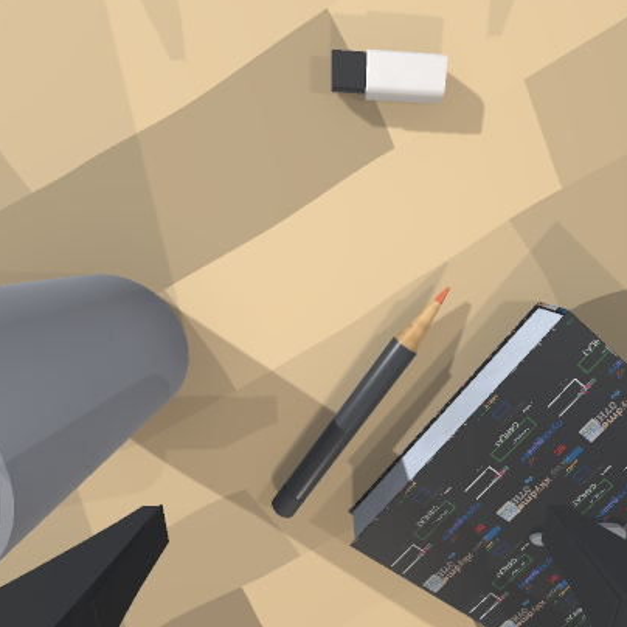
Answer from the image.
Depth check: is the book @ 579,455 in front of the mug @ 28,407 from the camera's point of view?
No.
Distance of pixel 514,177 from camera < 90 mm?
No.
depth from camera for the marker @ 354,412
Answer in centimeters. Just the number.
17.8
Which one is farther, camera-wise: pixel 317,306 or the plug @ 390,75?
pixel 317,306
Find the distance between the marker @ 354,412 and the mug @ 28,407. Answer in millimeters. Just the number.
124
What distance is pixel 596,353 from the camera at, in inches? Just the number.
6.0
